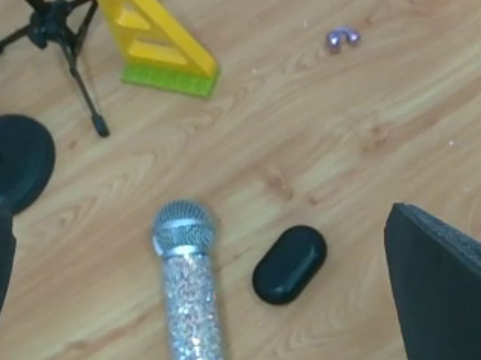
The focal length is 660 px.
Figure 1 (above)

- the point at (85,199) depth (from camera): 0.597 m.
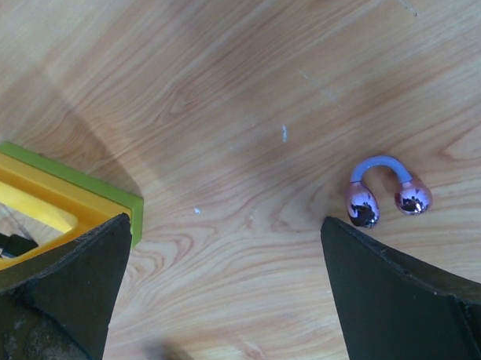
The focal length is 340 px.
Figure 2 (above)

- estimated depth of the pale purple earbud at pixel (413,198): 0.126 m.
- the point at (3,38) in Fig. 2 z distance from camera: 0.162 m.
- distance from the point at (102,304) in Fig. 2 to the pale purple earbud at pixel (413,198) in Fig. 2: 0.117 m.
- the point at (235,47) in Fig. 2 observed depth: 0.128 m.
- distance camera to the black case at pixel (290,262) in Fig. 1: 0.496 m.
